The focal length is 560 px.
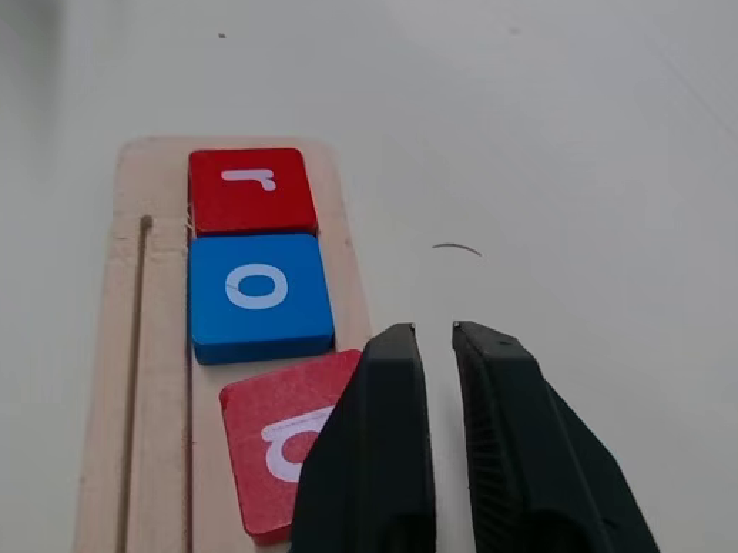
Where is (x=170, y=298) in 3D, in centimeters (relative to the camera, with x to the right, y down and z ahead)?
(-4.3, 0.5, 12.2)

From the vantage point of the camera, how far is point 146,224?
13.7cm

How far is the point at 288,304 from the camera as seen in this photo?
0.120 metres

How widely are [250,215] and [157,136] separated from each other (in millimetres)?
51

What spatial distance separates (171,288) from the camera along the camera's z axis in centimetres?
12.4

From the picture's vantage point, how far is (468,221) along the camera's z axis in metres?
0.160

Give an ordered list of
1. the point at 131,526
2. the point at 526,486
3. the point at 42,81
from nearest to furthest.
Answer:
the point at 526,486 → the point at 131,526 → the point at 42,81

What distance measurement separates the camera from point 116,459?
10.0 cm

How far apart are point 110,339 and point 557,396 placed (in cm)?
8.7

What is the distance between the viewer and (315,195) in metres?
0.153

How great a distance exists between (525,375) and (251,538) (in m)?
0.054

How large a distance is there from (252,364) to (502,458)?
6.4 centimetres

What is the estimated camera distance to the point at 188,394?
0.110m

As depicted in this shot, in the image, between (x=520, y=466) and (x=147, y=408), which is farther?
(x=147, y=408)

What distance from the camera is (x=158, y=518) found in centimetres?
9.5

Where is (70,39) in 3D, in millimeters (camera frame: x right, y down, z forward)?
(-98, -78, 185)

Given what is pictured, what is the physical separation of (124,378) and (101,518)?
0.087 feet

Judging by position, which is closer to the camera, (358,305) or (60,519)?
(60,519)

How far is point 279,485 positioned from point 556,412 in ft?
0.165

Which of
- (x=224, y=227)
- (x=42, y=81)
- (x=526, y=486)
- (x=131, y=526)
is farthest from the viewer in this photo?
(x=42, y=81)

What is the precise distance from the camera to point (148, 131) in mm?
163

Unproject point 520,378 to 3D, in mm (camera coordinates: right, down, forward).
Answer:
(21, 14, 76)

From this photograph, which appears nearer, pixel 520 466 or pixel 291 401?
pixel 520 466
